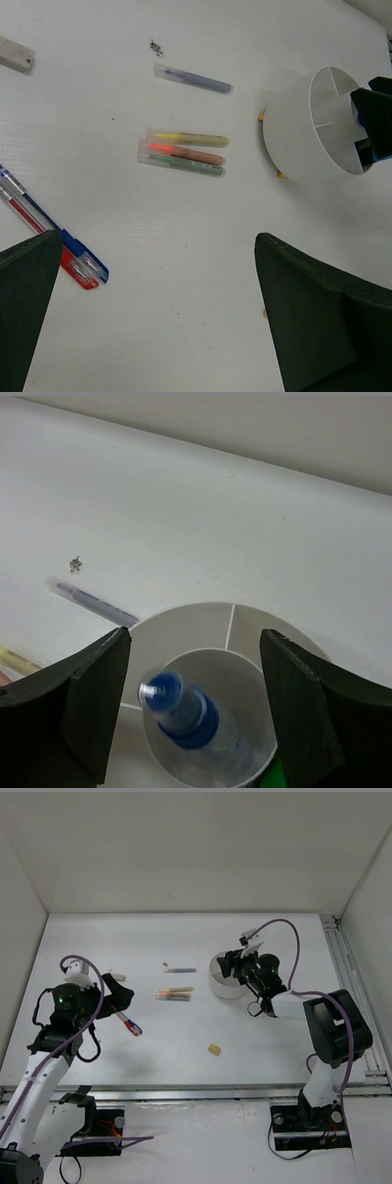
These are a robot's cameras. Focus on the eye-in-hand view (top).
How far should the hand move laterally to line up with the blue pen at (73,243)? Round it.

Left 0.08 m

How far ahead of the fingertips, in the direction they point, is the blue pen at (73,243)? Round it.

About 0.07 m

